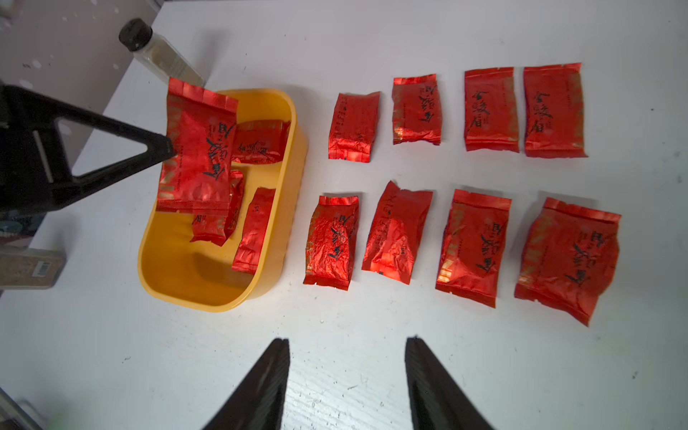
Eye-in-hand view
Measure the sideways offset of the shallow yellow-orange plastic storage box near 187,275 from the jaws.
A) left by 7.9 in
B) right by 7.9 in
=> A
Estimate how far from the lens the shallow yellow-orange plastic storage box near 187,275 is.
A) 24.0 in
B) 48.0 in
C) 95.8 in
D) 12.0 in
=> D
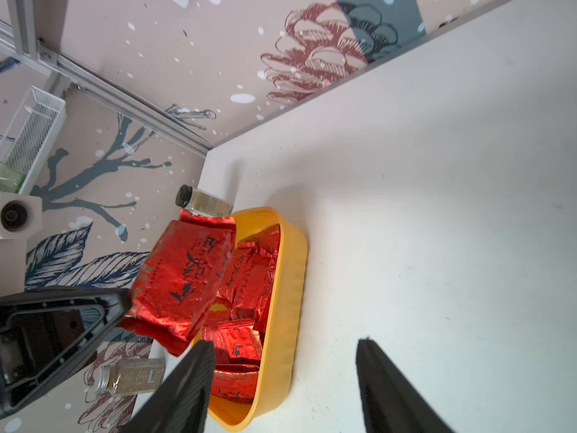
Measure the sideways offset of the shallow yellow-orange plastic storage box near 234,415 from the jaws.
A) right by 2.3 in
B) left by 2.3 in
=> B
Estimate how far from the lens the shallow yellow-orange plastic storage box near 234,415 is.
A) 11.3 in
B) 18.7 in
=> A
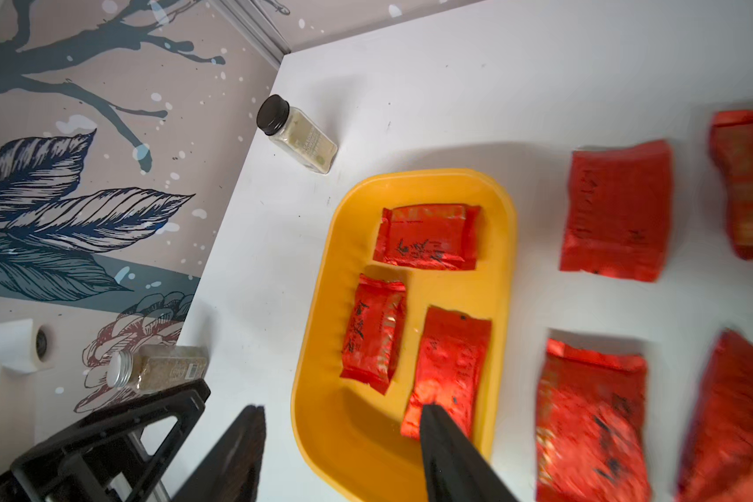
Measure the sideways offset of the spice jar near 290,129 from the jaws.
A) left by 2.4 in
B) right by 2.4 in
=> A
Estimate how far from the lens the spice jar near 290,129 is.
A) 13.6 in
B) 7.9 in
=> A
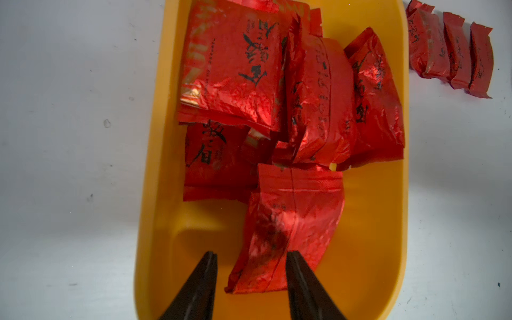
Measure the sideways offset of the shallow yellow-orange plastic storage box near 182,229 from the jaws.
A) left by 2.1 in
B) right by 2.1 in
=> A
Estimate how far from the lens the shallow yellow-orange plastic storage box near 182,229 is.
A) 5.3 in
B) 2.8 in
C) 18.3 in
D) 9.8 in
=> A
